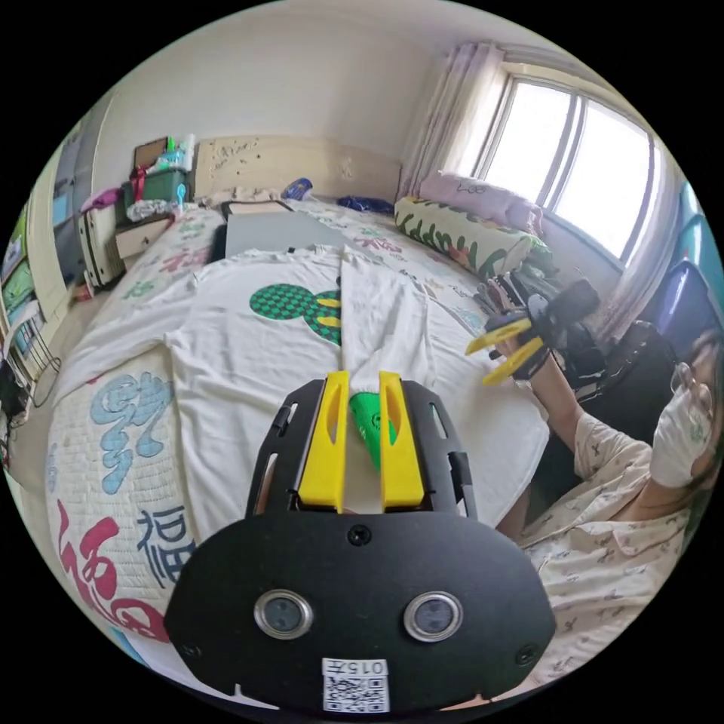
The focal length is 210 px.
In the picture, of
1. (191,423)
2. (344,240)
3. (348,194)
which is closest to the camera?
(191,423)

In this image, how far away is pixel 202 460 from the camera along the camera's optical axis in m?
0.206

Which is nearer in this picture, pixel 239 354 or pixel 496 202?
pixel 239 354

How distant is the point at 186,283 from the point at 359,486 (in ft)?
2.106

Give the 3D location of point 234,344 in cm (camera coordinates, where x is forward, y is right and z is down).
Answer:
(33.3, -23.6, -4.5)

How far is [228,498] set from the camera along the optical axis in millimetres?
190

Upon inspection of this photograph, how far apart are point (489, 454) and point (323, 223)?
135.6 centimetres

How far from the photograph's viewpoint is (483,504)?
251mm

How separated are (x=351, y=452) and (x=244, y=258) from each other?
0.640 m

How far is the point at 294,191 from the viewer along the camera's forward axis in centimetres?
168.4

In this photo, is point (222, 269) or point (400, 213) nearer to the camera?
point (222, 269)

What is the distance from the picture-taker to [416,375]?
0.385m

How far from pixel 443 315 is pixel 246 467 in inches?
23.02

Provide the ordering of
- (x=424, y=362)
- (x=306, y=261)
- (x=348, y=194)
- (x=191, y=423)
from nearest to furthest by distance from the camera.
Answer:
1. (x=191, y=423)
2. (x=424, y=362)
3. (x=306, y=261)
4. (x=348, y=194)

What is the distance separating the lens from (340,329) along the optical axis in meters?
0.425

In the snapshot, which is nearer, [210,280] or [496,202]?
[210,280]

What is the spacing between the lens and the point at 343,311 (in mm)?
454

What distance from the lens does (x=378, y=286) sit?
1.909 feet

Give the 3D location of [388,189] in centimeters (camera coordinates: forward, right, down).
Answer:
(214.7, 28.3, -232.4)

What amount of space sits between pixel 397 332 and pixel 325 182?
2560 mm

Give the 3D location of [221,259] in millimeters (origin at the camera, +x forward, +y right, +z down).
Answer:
(551, -486, -368)

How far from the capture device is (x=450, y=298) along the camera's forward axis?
723mm

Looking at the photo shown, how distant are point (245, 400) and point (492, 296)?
90.6 centimetres
